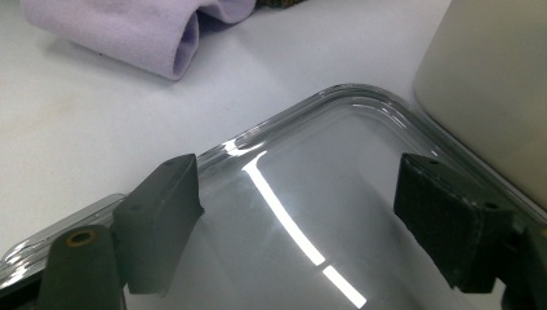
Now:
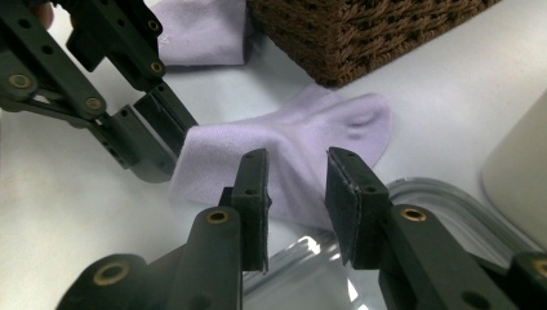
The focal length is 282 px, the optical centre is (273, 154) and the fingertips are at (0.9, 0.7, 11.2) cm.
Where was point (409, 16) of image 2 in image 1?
out of view
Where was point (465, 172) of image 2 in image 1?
[400, 82]
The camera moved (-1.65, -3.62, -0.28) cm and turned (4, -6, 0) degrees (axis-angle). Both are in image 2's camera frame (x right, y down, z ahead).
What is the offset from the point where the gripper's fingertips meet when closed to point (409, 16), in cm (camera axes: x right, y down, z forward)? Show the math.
Match in image 1: out of view, so can't triangulate
Estimated depth ≈ 16.8 cm
Right of the camera = (x − centre x) × depth / focal length = (409 − 273) × 16.8 / 282 = 8.1 cm
Down from the camera = (y − centre y) × depth / focal length = (16 − 154) × 16.8 / 282 = -8.2 cm
Offset = (right, down, depth) − fingertips = (8.1, -8.2, 16.8) − (0.9, 0.7, 11.2) = (7.2, -8.9, 5.6) cm
Between the fingers? no
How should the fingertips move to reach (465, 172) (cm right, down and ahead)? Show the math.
Match in image 1: (400, 82)
Lens distortion: small
Without the rotation = (400, 82) rotated by (-4, 6, 0) degrees = (435, 99)
Parallax in y = 99 − 172 = -73 px
Pixels from centre = 99 − 154 = -55 px
Depth = (focal length × move down − pixels from centre × move ahead) / parallax = (282 × (-3.62) − (-55) × (-0.28)) / (-73) = (-1020.84 − 15.4) / (-73) = -1036.24 / (-73) = 14.2 cm
Right of the camera = (x − centre x) × depth / focal length = (465 − 273) × 14.2 / 282 = 9.7 cm
Down from the camera = (y − centre y) × depth / focal length = (172 − 154) × 14.2 / 282 = 0.9 cm
Offset = (right, down, depth) − fingertips = (9.7, 0.9, 14.2) − (0.9, 0.7, 11.2) = (8.8, 0.2, 3.0) cm
Between the fingers? no
